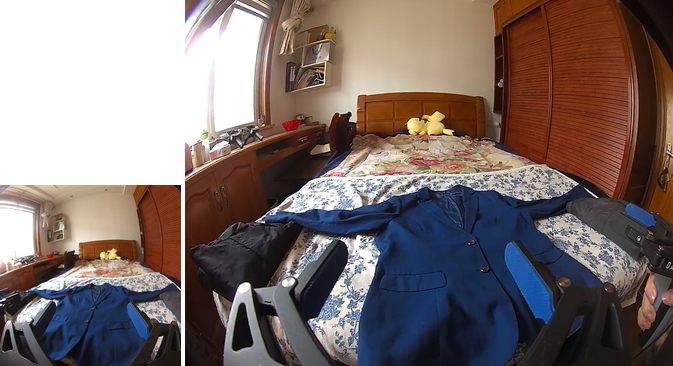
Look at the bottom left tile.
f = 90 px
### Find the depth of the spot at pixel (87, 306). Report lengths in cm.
49.0 cm.

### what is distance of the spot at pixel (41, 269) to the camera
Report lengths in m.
1.466 m.

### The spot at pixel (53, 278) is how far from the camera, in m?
1.121 m.

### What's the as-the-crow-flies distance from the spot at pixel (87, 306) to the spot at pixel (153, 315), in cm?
38.5 cm.

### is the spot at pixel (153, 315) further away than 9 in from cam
Yes.

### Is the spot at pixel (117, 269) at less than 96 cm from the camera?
No.

